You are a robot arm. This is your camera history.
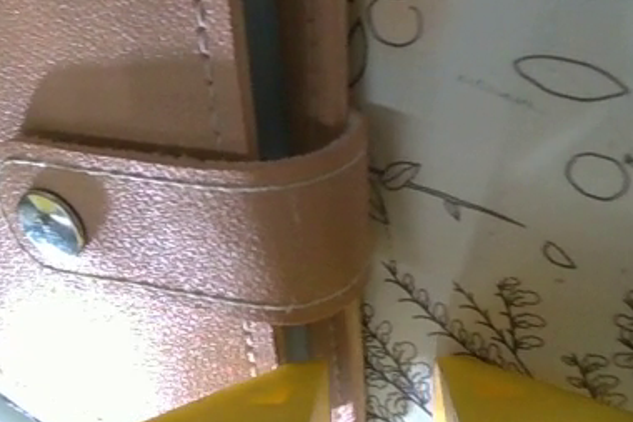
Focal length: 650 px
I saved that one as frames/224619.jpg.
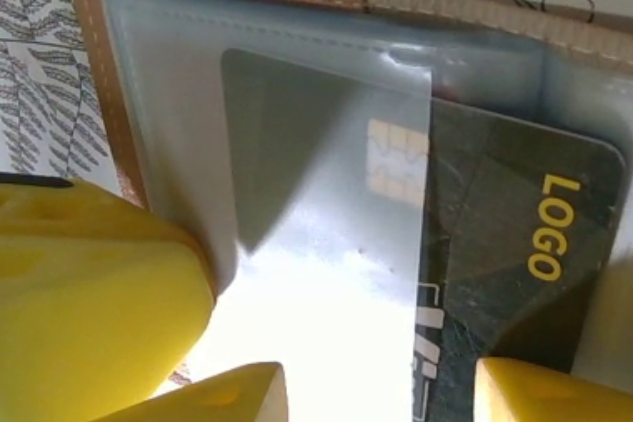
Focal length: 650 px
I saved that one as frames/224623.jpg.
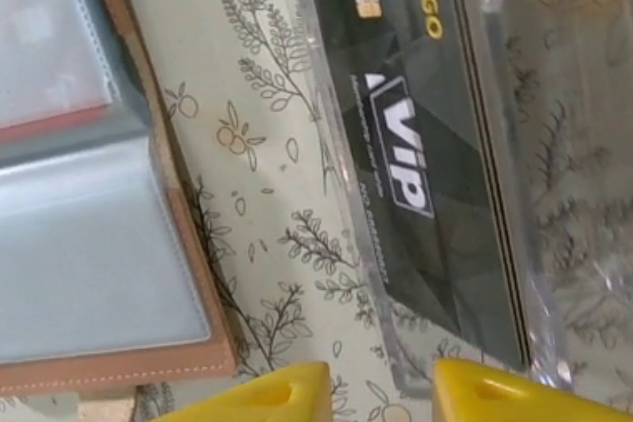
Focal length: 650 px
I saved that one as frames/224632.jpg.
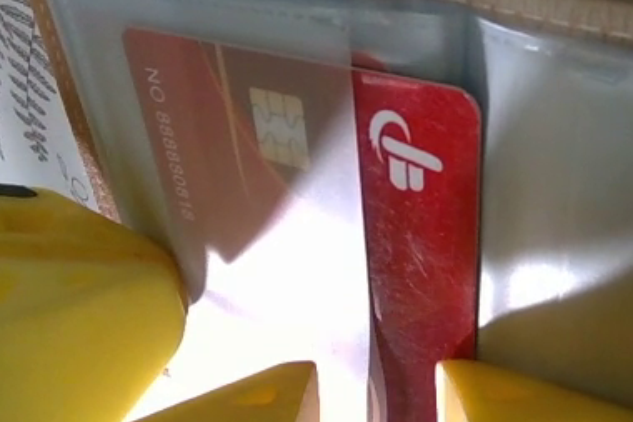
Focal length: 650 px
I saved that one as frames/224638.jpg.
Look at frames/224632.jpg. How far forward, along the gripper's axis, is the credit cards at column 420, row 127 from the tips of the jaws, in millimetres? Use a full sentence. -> The along-axis distance from the fingertips to the credit cards at column 420, row 127 works out to 46 mm.
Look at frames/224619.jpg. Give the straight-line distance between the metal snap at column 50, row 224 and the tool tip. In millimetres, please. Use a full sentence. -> The metal snap at column 50, row 224 sits 51 mm from the gripper's fingertips.
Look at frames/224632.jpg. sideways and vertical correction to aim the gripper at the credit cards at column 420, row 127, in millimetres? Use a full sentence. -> The alignment correction needed for the credit cards at column 420, row 127 in the tool frame is 8 mm right and 21 mm up.
